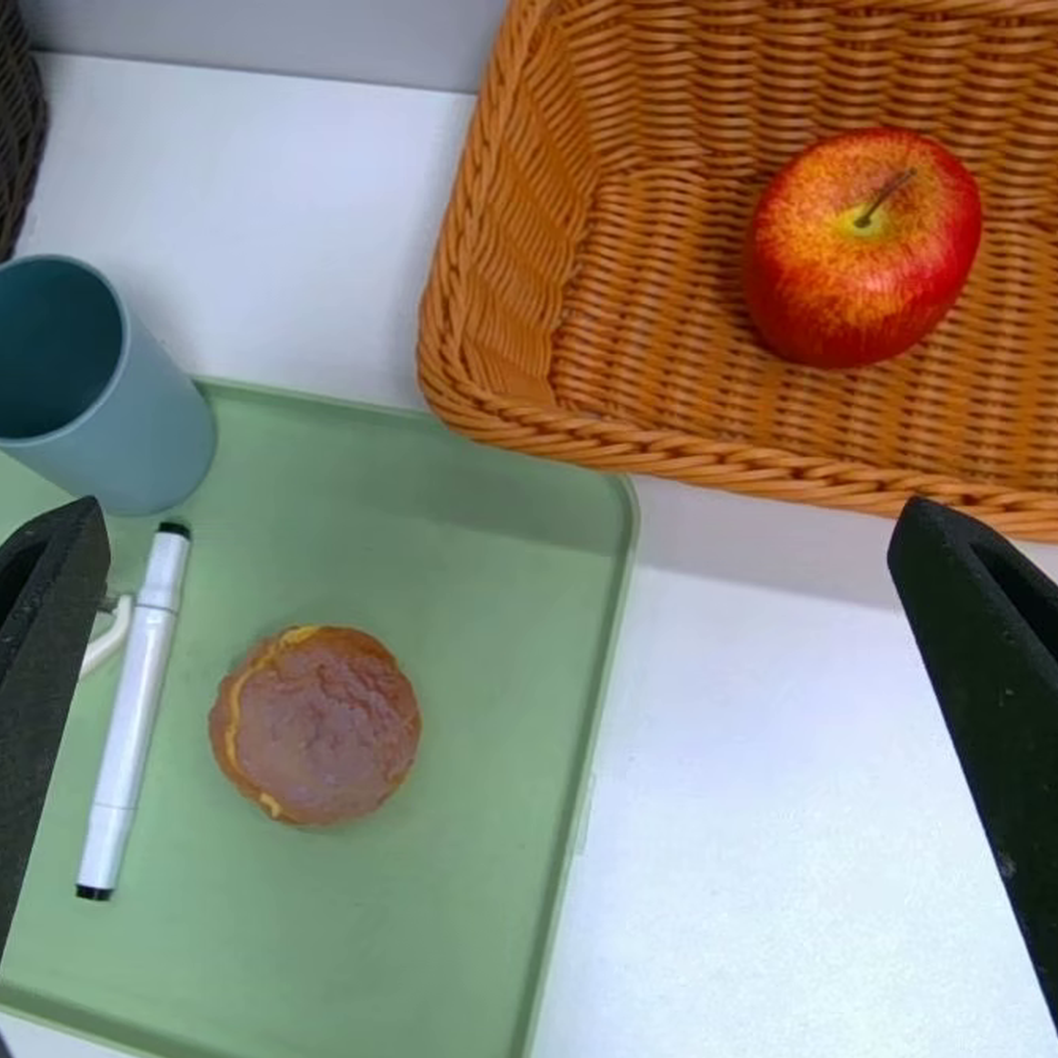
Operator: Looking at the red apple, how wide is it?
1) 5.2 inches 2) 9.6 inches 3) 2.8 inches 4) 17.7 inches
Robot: 3
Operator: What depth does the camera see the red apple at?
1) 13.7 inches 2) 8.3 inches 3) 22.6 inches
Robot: 1
